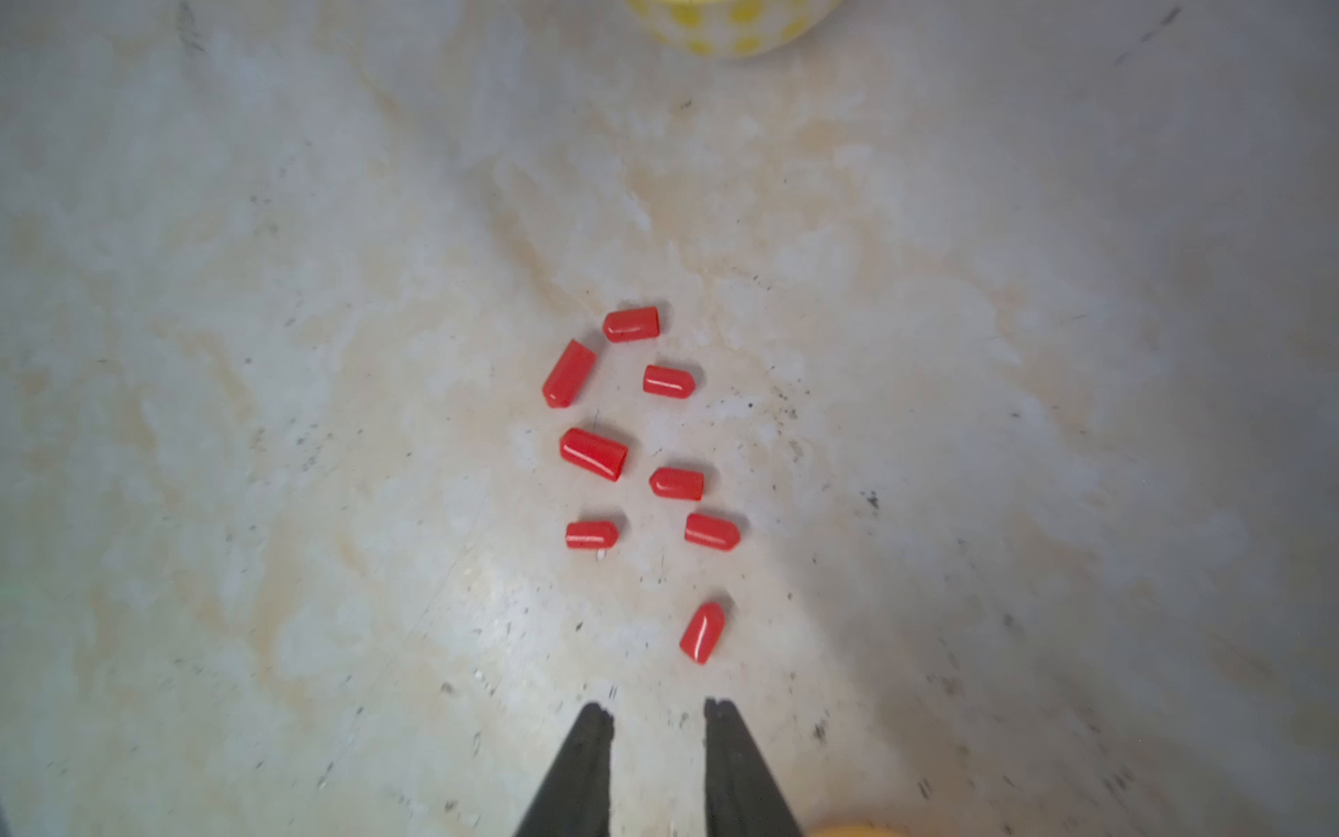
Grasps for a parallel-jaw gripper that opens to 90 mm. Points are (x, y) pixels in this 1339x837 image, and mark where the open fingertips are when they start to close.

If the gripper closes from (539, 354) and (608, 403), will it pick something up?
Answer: Yes

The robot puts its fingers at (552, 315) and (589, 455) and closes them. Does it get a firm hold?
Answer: No

